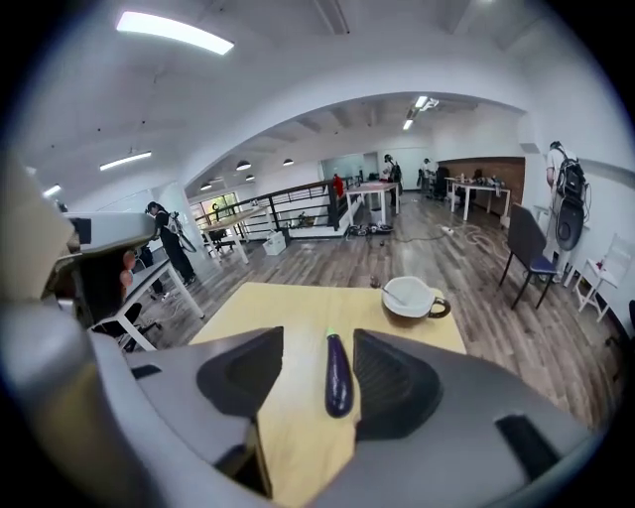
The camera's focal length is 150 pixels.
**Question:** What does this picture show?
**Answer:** A gripper reaches over a light wooden table with an eggplant and a white bowl-like cup on it, in a large white room where people are standing near other tables.

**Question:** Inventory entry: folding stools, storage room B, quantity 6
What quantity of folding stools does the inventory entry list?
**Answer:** The entry lists 6 folding stools.

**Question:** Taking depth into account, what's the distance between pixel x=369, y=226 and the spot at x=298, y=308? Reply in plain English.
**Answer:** Around 2.50 meters.

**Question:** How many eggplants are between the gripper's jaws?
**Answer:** One eggplant

